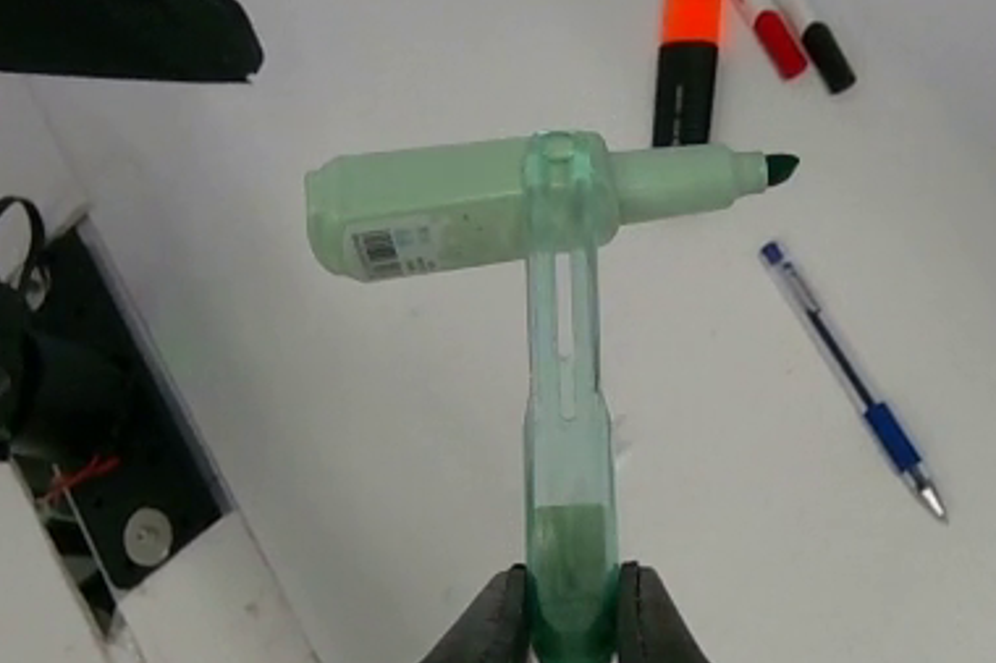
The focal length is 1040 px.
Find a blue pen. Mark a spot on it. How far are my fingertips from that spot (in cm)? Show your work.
Where the fingertips would meet: pixel (579, 587), depth ~ 14.9 cm
Blue pen: pixel (876, 412), depth ~ 41.5 cm
Forward = object depth - fingertip depth = 41.5 - 14.9 = 26.6 cm
Right of the fingertips ~ 10.9 cm
Down from the fingertips ~ -3.5 cm
Distance = sqrt(forward**2 + right**2 + down**2) = sqrt(26.6**2 + 10.9**2 + (-3.5)**2) = 29.0 cm
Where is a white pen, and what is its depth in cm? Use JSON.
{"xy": [816, 37], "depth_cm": 44.1}
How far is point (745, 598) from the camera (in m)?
0.43
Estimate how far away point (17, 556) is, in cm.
56.9
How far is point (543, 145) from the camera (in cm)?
16.3
